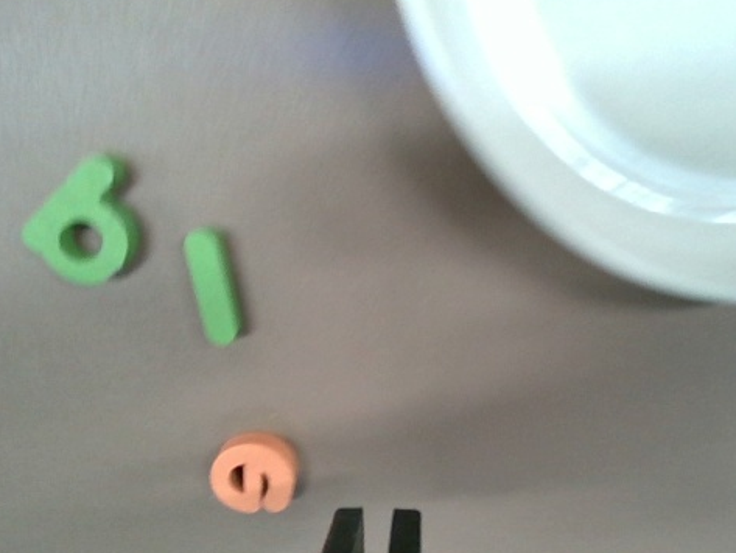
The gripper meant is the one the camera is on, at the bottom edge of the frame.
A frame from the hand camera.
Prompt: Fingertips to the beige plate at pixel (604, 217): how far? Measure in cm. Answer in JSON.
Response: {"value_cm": 10.5}

